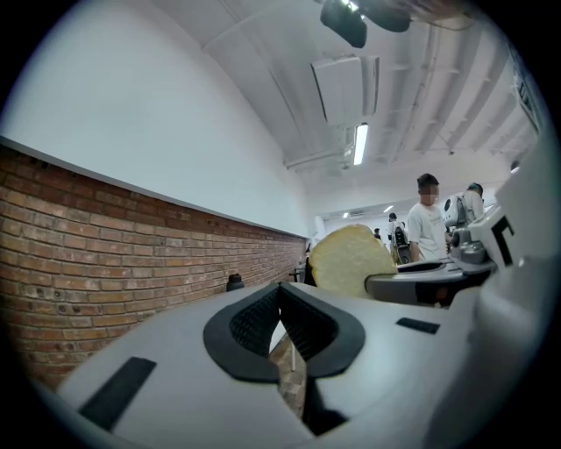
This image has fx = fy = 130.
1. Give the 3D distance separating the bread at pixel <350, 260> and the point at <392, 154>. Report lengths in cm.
I get 448.1 centimetres.
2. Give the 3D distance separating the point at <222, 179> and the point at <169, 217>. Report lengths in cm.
I get 46.6 centimetres.
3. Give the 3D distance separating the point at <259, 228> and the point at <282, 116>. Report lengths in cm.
I get 181.9 centimetres.
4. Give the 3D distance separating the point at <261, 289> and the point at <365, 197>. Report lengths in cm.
I get 425.0 centimetres.
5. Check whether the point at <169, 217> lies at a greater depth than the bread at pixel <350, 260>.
yep
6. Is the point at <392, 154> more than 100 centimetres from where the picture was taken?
yep
